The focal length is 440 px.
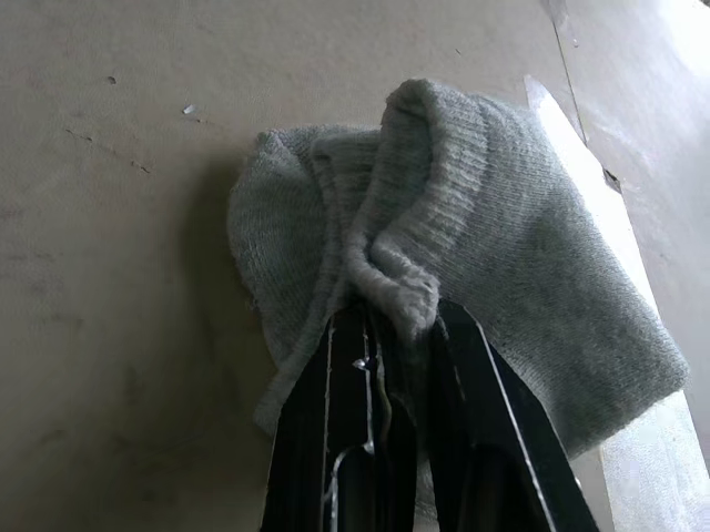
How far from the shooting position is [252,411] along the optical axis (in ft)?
0.30

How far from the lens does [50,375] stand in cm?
7.8

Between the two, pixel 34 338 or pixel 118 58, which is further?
pixel 118 58

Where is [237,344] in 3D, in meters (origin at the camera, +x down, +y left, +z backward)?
(0.017, 0.026, -0.095)

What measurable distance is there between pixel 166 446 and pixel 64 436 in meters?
0.02

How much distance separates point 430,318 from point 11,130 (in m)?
0.10

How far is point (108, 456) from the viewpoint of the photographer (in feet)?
0.26

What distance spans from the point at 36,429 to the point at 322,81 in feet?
0.41

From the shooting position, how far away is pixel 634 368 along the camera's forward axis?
0.10 m

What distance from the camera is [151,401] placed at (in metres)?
0.08

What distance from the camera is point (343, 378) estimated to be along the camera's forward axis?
0.07 m

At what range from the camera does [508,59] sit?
0.719 feet

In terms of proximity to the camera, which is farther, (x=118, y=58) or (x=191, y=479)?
(x=118, y=58)

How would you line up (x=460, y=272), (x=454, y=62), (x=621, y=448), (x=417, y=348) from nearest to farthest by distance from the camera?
1. (x=417, y=348)
2. (x=460, y=272)
3. (x=621, y=448)
4. (x=454, y=62)

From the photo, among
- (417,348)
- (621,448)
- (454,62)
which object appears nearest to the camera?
(417,348)

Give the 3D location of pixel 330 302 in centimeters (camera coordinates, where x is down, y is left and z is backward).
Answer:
(0.8, 0.5, -9.2)

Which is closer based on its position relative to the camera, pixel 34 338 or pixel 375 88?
pixel 34 338

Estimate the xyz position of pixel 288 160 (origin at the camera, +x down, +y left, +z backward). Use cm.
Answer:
(-2.7, 1.7, -11.0)

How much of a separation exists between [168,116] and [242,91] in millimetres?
25

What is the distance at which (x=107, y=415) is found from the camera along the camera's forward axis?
8.0cm

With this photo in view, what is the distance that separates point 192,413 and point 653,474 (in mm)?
159

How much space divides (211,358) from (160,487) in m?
0.03

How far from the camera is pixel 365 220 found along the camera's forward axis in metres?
0.10
